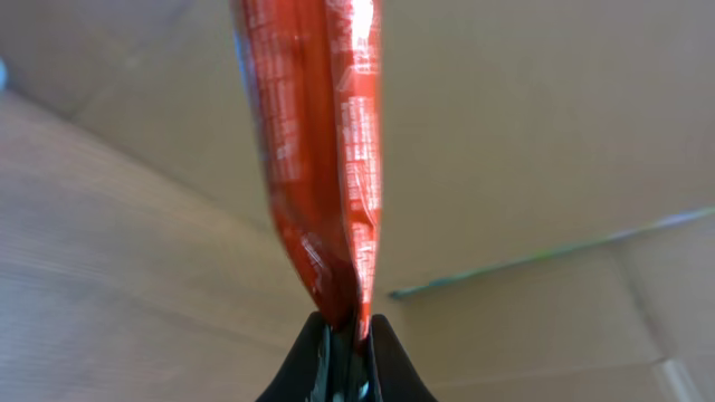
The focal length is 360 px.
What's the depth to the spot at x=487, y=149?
456 millimetres.
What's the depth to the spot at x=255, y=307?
474 millimetres.
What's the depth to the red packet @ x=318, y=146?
75 millimetres.
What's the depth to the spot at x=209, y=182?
470 millimetres.
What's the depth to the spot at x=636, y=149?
477 millimetres.
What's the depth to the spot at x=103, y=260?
347 millimetres.
